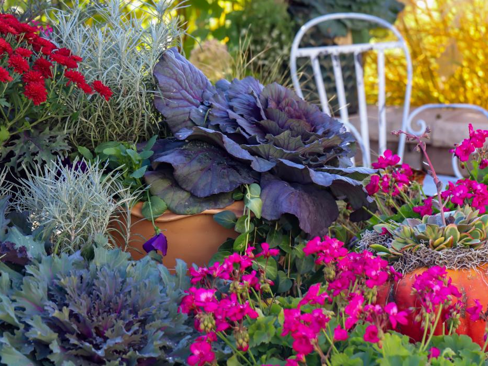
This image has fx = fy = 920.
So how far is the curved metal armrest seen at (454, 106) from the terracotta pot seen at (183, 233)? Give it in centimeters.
100.6 cm
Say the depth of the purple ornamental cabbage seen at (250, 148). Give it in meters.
1.753 m
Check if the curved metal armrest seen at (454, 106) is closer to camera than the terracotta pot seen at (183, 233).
no
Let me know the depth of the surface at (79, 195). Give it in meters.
1.645 m
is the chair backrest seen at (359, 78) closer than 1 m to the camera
no
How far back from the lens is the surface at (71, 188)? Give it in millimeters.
1631 mm
